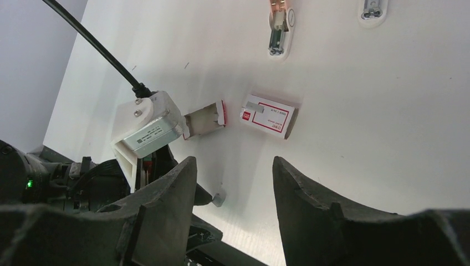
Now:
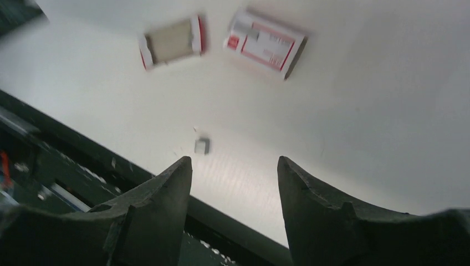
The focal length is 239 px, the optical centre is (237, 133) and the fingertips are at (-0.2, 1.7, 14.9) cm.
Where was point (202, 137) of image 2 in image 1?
[219, 192]
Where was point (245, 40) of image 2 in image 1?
[254, 114]
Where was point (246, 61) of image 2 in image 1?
[256, 128]
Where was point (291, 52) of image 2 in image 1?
[287, 119]
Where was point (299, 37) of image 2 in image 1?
[291, 109]
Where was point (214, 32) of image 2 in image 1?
[232, 110]
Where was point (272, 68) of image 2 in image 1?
[275, 132]
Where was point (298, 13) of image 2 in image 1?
[289, 92]
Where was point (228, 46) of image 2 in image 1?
[242, 119]
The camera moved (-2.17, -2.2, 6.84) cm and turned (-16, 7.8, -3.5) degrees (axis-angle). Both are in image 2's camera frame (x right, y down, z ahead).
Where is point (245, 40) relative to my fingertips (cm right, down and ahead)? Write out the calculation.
Match in image 1: (254, 114)
Lens distortion: small
Without the rotation = (254, 114) rotated by (16, -7.8, 3.5) degrees = (225, 44)
Disparity in x = 225 - 245 = -20 px
Pixels from centre = 225 - 237 = -12 px
Depth = (focal length * move right - pixels from centre * move ahead) / disparity = (239 * (-2.17) - (-12) * 6.84) / (-20) = (-518.63 - (-82.08)) / (-20) = -436.55 / (-20) = 21.8 cm
Right of the camera = (x - centre x) * depth / focal length = (245 - 237) * 21.8 / 239 = 0.7 cm
Down from the camera = (y - centre y) * depth / focal length = (40 - 133) * 21.8 / 239 = -8.5 cm
Offset = (right, down, depth) - fingertips = (0.7, -8.5, 21.8) - (-0.2, 1.7, 14.9) = (0.9, -10.2, 6.9) cm
Is that point where the fingertips would close? no
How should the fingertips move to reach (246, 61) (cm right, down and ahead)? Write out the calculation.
Match in image 1: (256, 128)
Lens distortion: small
Without the rotation = (256, 128) rotated by (16, -7.8, 3.5) degrees = (226, 59)
Disparity in x = 226 - 246 = -20 px
Pixels from centre = 226 - 237 = -11 px
Depth = (focal length * move right - pixels from centre * move ahead) / disparity = (239 * (-2.17) - (-11) * 6.84) / (-20) = (-518.63 - (-75.24)) / (-20) = -443.39 / (-20) = 22.2 cm
Right of the camera = (x - centre x) * depth / focal length = (246 - 237) * 22.2 / 239 = 0.8 cm
Down from the camera = (y - centre y) * depth / focal length = (61 - 133) * 22.2 / 239 = -6.7 cm
Offset = (right, down, depth) - fingertips = (0.8, -6.7, 22.2) - (-0.2, 1.7, 14.9) = (1.0, -8.4, 7.3) cm
Is that point where the fingertips would close? no
